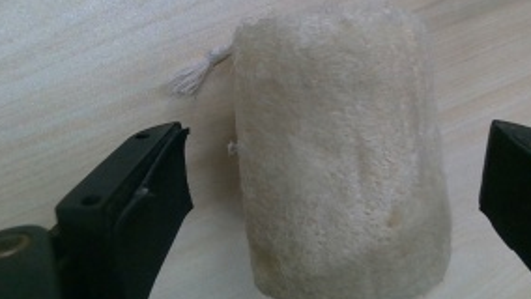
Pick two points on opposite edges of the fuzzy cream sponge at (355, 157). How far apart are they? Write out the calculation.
Real size ≈ 5.5 cm
Edge pixels: (239, 171), (438, 148)
Size in pixels = √((438 - 239)² + (171 - 148)²) = 200 px
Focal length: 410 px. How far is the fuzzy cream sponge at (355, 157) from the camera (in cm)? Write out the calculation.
Distance = focal length · real size / size in pixels = 410 · 5.5 / 200 = 11.3 cm
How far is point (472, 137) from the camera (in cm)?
18.3
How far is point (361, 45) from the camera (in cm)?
10.1
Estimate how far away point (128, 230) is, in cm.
6.9
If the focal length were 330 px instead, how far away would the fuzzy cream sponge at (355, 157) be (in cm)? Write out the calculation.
Distance = focal length · real size / size in pixels = 330 · 5.5 / 200 = 9.1 cm
